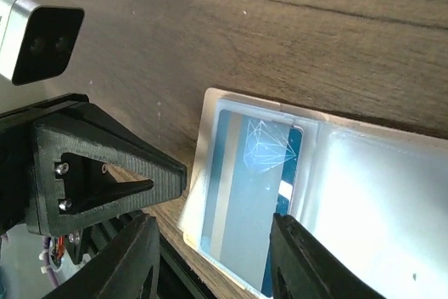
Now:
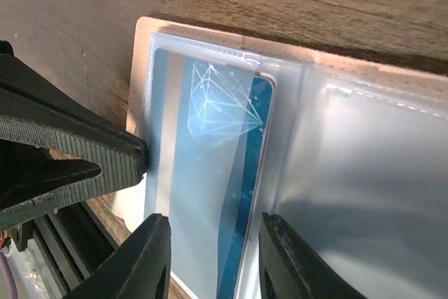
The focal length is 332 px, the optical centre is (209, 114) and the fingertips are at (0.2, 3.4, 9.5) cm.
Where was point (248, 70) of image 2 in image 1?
[286, 124]
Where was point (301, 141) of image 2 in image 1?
[319, 169]
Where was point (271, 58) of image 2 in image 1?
[301, 117]
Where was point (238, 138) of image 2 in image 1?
[280, 165]
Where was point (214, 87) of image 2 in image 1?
[263, 134]
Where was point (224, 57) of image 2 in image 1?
[270, 116]
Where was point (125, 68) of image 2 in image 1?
[195, 116]
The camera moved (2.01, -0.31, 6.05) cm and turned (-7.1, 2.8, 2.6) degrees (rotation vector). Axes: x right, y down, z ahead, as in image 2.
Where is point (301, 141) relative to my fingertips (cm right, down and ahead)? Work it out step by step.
In image 1: (319, 169)
Lens distortion: small
Corrected for the turn = (319, 169) rotated by (7.1, -2.8, -2.6) degrees = (301, 122)
Parallax in y = 122 - 141 = -19 px
Pixels from centre = 122 - 114 = 8 px
Depth = (focal length · move down - pixels from centre · move ahead) / parallax = (332 · (-0.31) - 8 · 6.05) / (-19) = (-102.92 - 48.4) / (-19) = -151.32 / (-19) = 8.0 cm
Right of the camera = (x - centre x) · depth / focal length = (301 - 209) · 8.0 / 332 = 2.2 cm
Down from the camera = (y - centre y) · depth / focal length = (141 - 114) · 8.0 / 332 = 0.7 cm
Offset = (right, down, depth) - fingertips = (2.2, 0.7, 8.0) - (0.2, 3.4, 9.5) = (2.0, -2.7, -1.5) cm
Between the fingers? no
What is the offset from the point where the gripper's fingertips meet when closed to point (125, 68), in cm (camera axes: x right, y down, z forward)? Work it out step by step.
In image 1: (195, 116)
Lens distortion: small
Corrected for the turn = (195, 116) rotated by (7.1, -2.8, -2.6) degrees = (178, 76)
Parallax in x = 178 - 125 = 53 px
Pixels from centre = 178 - 209 = -31 px
Depth = (focal length · move right - pixels from centre · move ahead) / parallax = (332 · 2.01 - (-31) · 6.05) / 53 = (667.32 - (-187.55)) / 53 = 854.87 / 53 = 16.1 cm
Right of the camera = (x - centre x) · depth / focal length = (125 - 209) · 16.1 / 332 = -4.1 cm
Down from the camera = (y - centre y) · depth / focal length = (68 - 114) · 16.1 / 332 = -2.2 cm
Offset = (right, down, depth) - fingertips = (-4.1, -2.2, 16.1) - (0.2, 3.4, 9.5) = (-4.3, -5.6, 6.6) cm
Between the fingers? no
